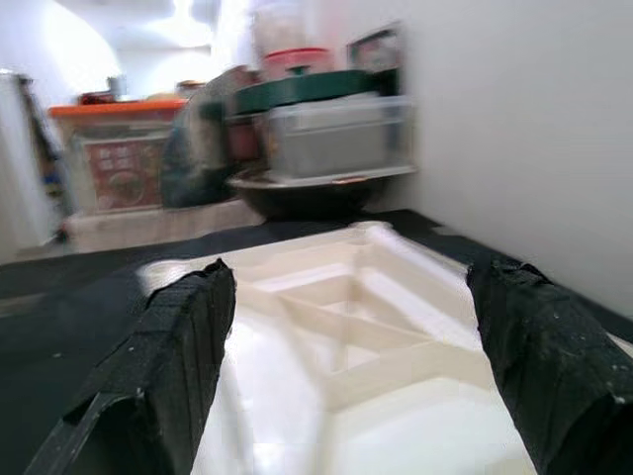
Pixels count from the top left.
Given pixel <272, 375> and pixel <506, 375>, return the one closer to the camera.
pixel <506, 375>
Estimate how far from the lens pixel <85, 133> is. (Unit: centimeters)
100.2 cm
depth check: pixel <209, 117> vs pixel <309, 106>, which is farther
pixel <209, 117>
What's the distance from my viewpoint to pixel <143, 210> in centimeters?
107.0 cm
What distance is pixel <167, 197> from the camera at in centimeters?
105.9 cm
